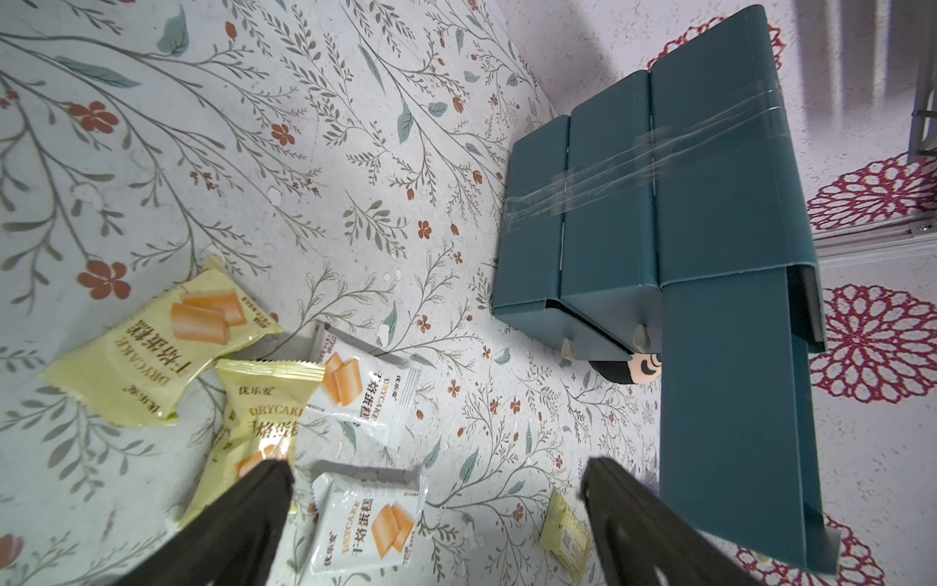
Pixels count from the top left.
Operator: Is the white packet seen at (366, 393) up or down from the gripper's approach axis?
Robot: Down.
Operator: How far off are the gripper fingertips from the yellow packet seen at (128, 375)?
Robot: 5.7 inches.
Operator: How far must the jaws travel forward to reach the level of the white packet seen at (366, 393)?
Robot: 4.0 inches.
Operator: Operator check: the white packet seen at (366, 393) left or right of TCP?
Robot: Left.
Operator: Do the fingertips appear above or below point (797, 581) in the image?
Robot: Above.
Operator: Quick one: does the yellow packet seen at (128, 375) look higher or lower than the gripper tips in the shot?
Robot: Higher.
